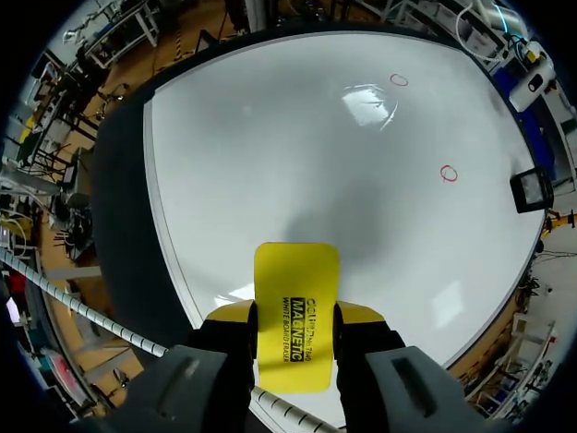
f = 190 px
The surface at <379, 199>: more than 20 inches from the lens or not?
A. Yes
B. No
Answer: B
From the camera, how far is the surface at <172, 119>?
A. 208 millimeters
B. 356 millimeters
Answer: A
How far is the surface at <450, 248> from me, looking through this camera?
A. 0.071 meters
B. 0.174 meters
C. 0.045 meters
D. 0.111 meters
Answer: B
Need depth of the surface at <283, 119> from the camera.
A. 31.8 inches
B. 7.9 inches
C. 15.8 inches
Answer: B
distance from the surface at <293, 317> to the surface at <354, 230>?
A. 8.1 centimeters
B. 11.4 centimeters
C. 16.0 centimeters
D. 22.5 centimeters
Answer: B
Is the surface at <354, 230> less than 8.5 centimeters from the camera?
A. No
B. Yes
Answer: A
